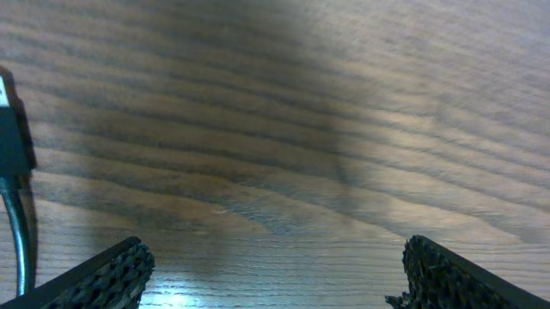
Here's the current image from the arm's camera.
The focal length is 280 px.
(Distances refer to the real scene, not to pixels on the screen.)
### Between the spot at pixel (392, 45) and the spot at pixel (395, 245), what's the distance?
I'd say 11.2 centimetres.

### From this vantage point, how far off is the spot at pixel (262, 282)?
The depth is 13.5 centimetres.

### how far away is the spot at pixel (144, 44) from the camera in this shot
Approximately 12.6 centimetres.

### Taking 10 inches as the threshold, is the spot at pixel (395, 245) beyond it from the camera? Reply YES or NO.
NO

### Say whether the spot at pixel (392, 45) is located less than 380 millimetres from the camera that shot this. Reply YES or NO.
YES

